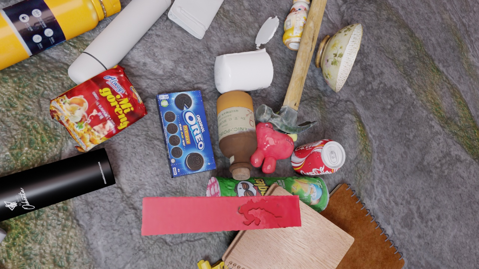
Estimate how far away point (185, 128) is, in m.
0.606
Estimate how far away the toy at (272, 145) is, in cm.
66.8
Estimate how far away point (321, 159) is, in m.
0.631
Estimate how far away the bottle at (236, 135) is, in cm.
60.9
